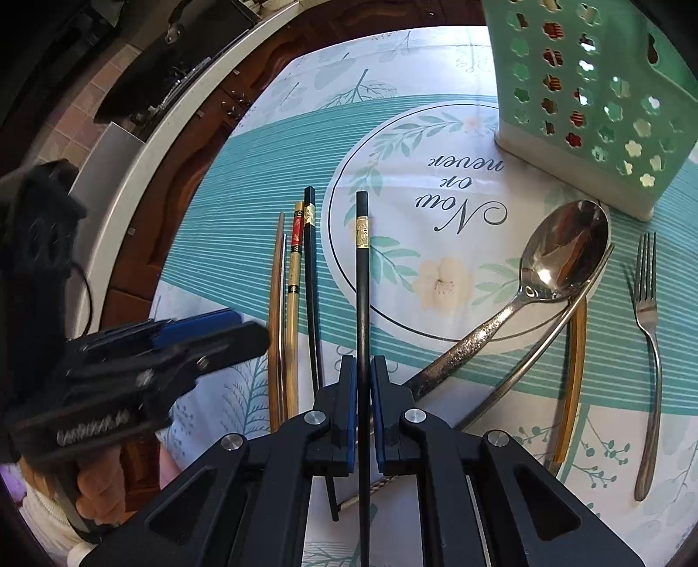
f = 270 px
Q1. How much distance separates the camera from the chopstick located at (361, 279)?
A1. 13.5 cm.

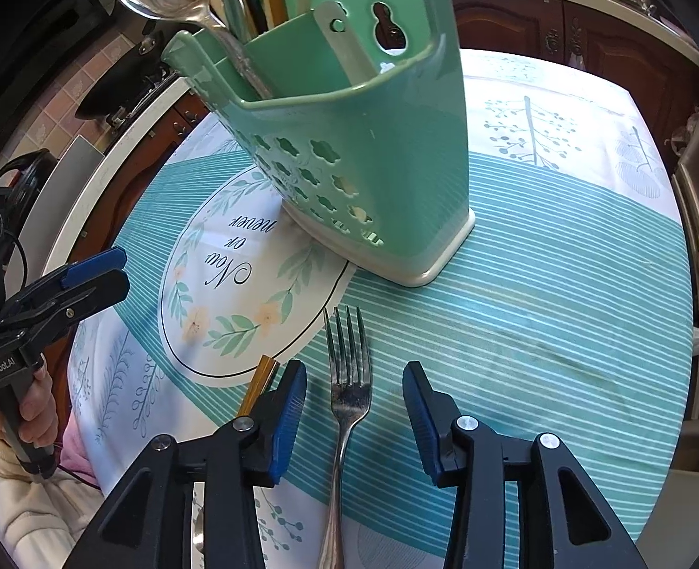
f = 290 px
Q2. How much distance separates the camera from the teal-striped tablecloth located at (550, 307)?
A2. 11.4 cm.

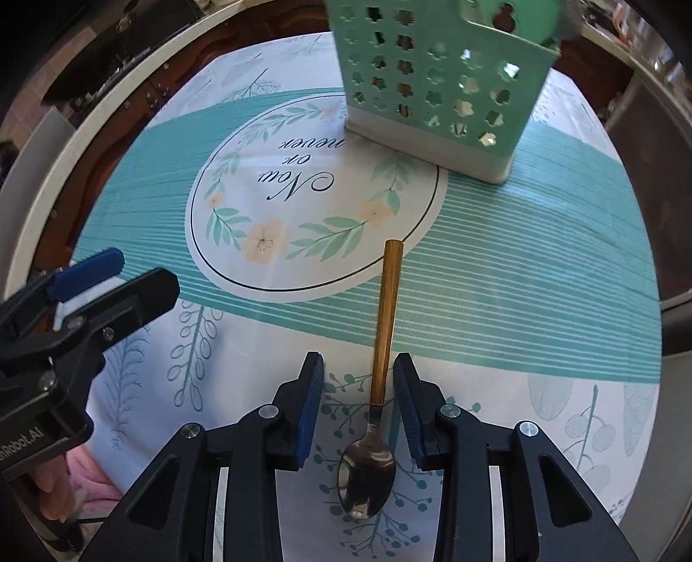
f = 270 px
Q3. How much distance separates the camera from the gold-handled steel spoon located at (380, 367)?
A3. 12.6 cm.

